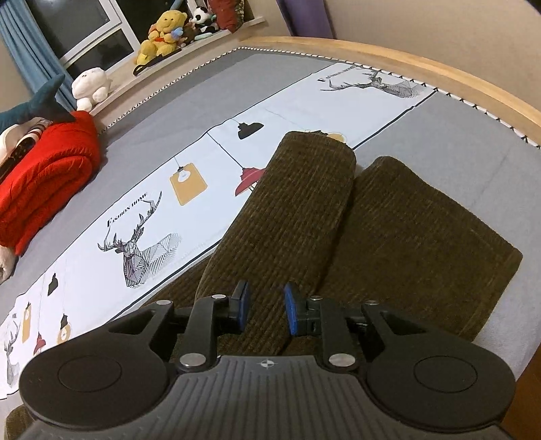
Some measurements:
between the pants at pixel <389, 234> and pixel <170, 243> which is further from camera
pixel <170, 243>
does pixel <194, 28> sit further than 2 m away from the lens
no
Where along the depth axis is pixel <458, 190>, counting from the camera?
0.266 m
Depth-wise, which is further back, pixel <189, 56> or pixel <416, 241>?
pixel <189, 56>
Depth ordering question: pixel <59, 229> in front of pixel <361, 175> relative to the camera?
no
Give the 3D distance separating pixel <361, 175> and the pants at pixel <389, 234>.
0.091 m
